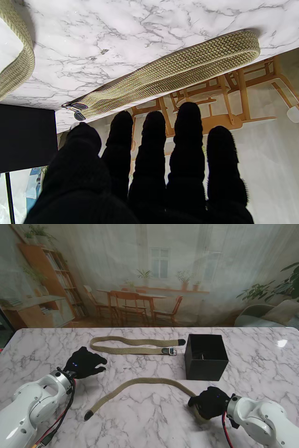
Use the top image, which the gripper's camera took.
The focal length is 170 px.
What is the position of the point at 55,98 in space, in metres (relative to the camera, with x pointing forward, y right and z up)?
(0.379, -0.213, 0.032)

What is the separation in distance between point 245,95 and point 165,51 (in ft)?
1.36

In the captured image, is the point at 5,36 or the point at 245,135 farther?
the point at 245,135

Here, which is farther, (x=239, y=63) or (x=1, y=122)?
(x=1, y=122)

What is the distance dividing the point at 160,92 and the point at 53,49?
0.22m

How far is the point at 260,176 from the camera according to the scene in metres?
0.50

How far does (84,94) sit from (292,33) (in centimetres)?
41.0

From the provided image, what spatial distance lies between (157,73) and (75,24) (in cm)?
15.5

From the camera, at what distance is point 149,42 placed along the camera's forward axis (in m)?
0.25

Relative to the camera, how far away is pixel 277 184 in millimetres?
481

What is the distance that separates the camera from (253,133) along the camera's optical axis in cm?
53.8

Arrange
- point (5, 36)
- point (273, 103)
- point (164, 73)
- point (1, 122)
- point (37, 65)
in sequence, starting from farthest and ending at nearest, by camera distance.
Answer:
point (273, 103) > point (1, 122) > point (164, 73) > point (37, 65) > point (5, 36)

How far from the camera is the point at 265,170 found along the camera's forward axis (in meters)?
0.50

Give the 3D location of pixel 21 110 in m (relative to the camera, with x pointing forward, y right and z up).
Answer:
(0.385, -0.298, 0.003)

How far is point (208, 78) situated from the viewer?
347 mm

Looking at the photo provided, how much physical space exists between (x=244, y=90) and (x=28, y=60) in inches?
23.39

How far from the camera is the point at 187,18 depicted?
0.706ft

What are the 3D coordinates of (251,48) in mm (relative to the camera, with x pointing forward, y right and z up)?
(258, 150, 93)

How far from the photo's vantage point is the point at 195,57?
0.909 ft

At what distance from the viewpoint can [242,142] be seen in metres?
0.54

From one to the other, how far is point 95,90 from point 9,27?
208 mm

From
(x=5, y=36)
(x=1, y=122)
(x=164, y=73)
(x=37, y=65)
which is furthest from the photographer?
(x=1, y=122)
